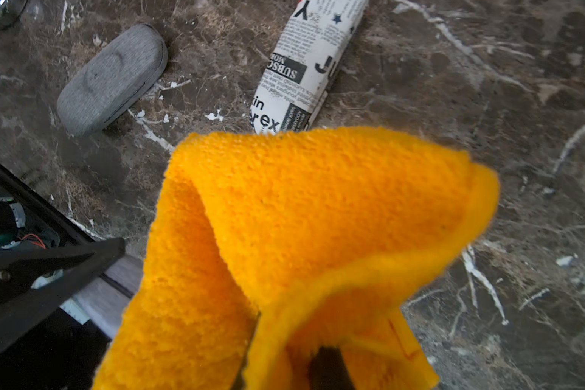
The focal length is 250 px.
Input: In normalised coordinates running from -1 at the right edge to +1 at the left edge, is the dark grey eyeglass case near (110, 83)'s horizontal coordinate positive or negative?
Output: positive
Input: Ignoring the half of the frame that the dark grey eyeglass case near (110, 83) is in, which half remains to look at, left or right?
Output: right
